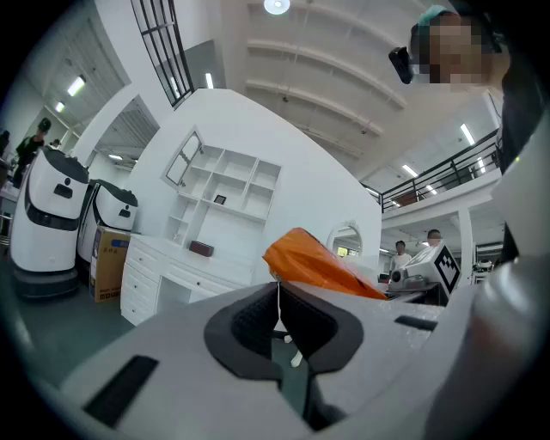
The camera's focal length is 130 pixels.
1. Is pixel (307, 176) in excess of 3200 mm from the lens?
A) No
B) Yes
A
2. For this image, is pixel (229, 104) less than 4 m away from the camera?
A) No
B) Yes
B
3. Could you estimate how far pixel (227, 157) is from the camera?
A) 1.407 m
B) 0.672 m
A
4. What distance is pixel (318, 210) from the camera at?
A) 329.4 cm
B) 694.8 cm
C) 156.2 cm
C
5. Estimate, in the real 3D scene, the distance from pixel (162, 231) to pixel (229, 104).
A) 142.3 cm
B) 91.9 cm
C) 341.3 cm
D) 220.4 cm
D
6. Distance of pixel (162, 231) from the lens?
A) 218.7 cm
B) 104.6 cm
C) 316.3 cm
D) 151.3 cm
B
